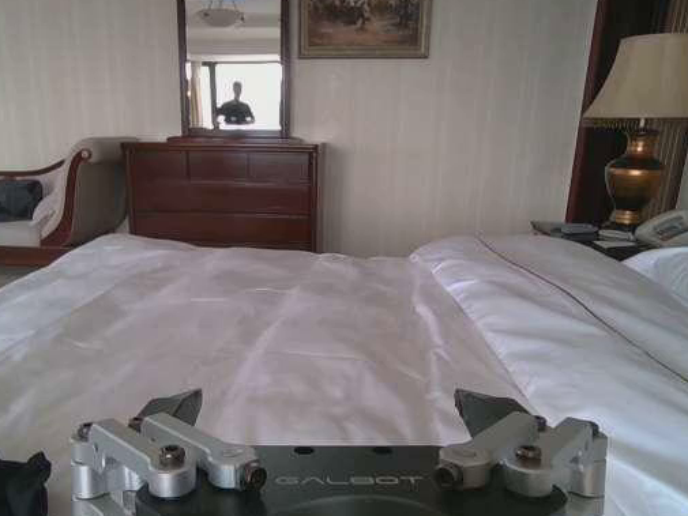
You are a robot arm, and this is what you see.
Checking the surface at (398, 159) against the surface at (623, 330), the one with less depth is the surface at (623, 330).
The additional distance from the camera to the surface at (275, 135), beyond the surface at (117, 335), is 2.51 m.
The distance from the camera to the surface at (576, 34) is 3.25 m.
